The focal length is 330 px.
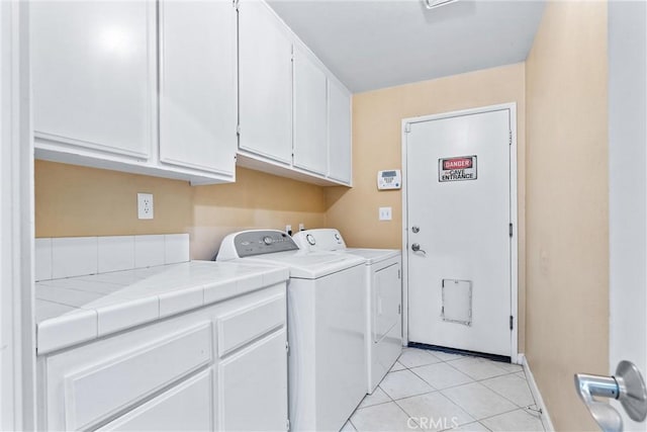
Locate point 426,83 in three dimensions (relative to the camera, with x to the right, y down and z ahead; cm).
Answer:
(92, -118, 291)

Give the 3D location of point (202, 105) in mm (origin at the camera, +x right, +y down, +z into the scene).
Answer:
(-537, -490, 1450)

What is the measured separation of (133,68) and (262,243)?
1239 millimetres

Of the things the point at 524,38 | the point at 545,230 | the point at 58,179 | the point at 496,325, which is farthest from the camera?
the point at 496,325

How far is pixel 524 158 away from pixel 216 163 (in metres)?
2.33

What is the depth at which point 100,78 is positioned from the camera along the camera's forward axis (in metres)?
1.07

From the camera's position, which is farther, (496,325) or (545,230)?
(496,325)

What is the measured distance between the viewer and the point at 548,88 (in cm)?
175

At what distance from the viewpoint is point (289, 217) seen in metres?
2.75

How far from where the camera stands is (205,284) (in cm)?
109

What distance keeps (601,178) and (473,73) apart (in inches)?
81.8

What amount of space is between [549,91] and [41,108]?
2.17 meters

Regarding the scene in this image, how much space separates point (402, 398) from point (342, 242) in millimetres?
1301

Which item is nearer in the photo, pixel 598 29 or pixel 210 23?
pixel 598 29

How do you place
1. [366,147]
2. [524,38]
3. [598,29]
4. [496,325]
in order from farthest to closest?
[366,147], [496,325], [524,38], [598,29]

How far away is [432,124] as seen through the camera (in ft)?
9.45

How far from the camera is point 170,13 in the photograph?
51.1 inches

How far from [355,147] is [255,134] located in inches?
61.6

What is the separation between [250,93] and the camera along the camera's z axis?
1.76 meters

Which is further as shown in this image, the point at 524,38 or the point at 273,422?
the point at 524,38

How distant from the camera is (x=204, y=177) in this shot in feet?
5.16

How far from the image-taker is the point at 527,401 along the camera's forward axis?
6.74 ft

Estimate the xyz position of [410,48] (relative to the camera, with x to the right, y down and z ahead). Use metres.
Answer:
(0.63, -1.20, 2.34)
